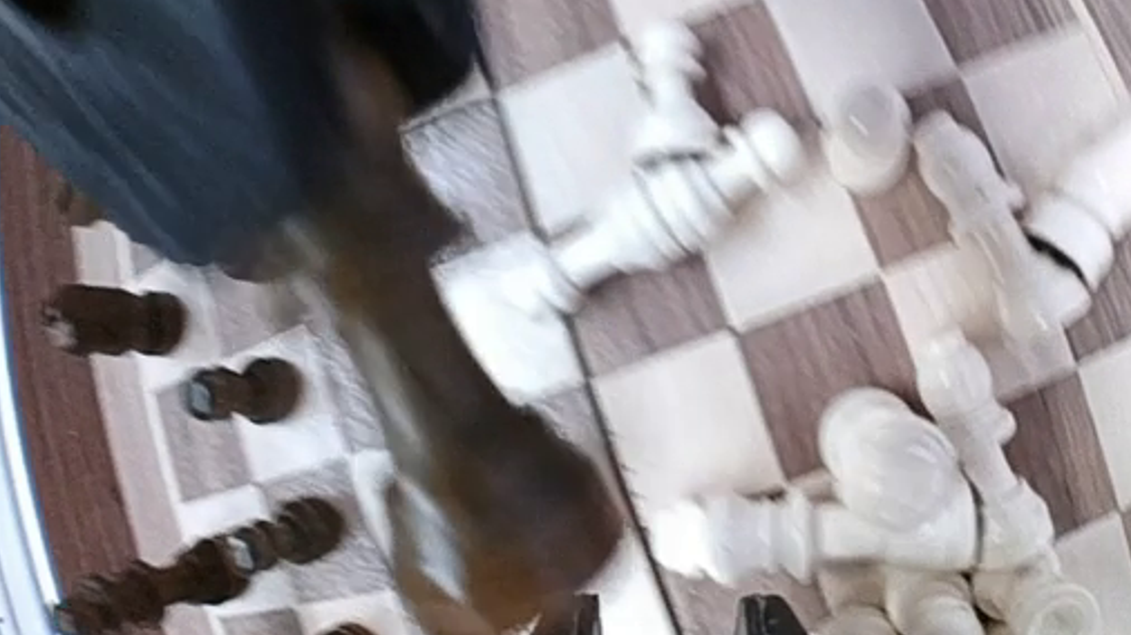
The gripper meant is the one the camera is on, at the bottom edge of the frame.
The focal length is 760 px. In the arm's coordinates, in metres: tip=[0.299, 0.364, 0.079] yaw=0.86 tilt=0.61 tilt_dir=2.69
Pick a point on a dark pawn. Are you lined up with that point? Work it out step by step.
Dark pawn: pixel (90, 320)
Spot straight below the gripper: (697, 576)
Error right in the picture ≈ -0.132 m
Error up in the picture ≈ 0.043 m
Picture right, in the arm's axes = (cos(yaw), sin(yaw)) = (cos(0.86), sin(0.86)) = (0.652, 0.758)
Picture up, in the arm's axes = (-sin(yaw), cos(yaw)) = (-0.758, 0.652)
Move = error right × picture right + error up × picture up = -0.132 × (0.652, 0.758) + 0.043 × (-0.758, 0.652) = (-0.119, -0.072) m
Target = tip + move = (0.299, 0.364) + (-0.119, -0.072) = (0.180, 0.292) m
Length of the move = √((-0.119)² + (-0.072)²) = 0.139 m
Lined up (within 0.02 m)? 0.139 ≥ 0.02, so no
